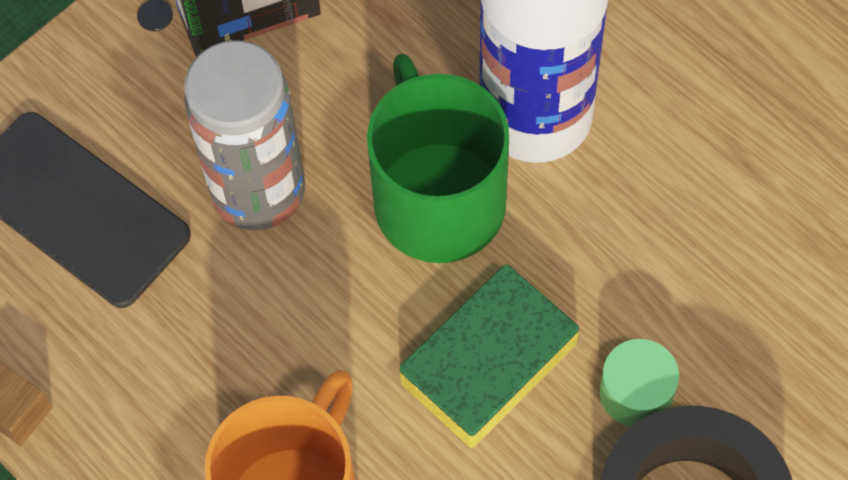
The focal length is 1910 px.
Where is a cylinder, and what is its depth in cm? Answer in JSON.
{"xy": [638, 381], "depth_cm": 116.2}
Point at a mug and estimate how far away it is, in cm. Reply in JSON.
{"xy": [438, 158], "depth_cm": 125.9}
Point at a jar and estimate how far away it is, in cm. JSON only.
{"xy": [245, 134], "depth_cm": 112.5}
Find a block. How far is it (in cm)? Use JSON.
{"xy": [20, 406], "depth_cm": 116.7}
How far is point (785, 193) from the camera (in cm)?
124.8
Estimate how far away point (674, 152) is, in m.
1.262
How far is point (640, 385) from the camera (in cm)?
116.1
